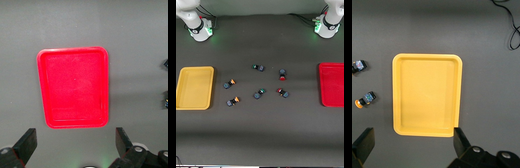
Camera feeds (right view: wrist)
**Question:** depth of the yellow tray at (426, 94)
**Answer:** The camera is 0.560 metres from the yellow tray at (426, 94).

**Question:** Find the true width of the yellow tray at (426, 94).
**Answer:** About 0.266 metres across.

